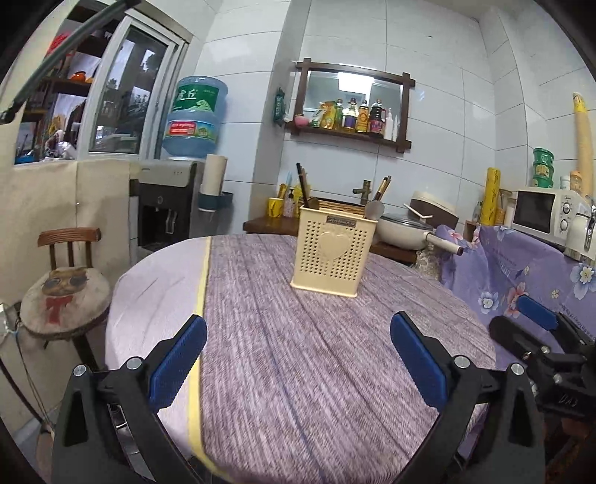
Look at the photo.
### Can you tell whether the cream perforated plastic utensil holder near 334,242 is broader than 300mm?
no

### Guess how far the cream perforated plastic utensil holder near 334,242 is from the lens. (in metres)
approximately 0.405m

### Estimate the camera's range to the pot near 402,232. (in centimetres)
approximately 89.0cm

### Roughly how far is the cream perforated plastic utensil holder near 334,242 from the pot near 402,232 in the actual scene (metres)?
approximately 0.614m

